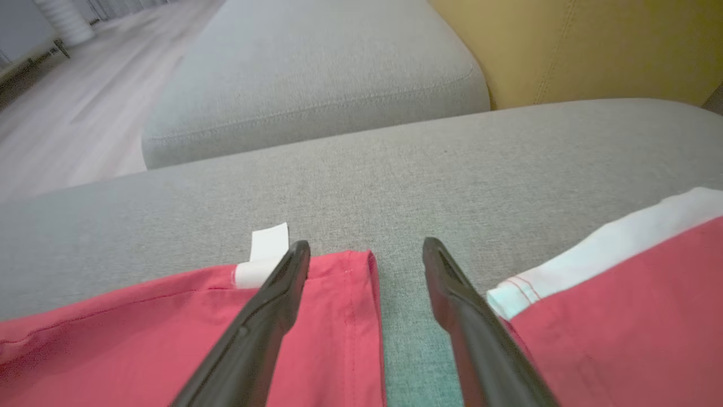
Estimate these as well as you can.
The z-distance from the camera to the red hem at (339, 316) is 14 cm.
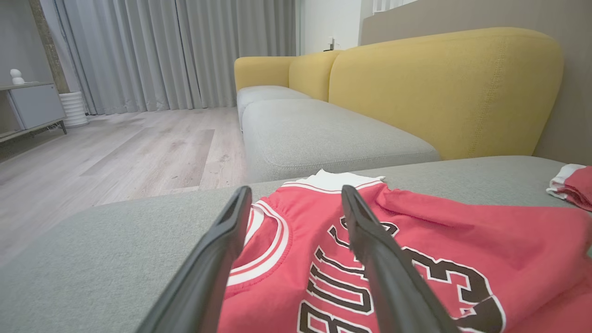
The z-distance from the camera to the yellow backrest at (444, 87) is 69 cm.
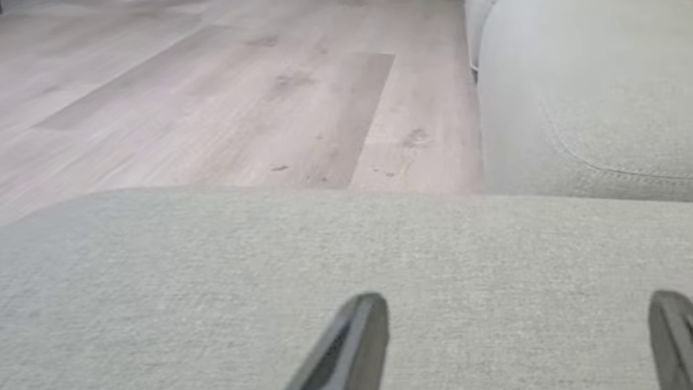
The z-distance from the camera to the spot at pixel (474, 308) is 28 cm.
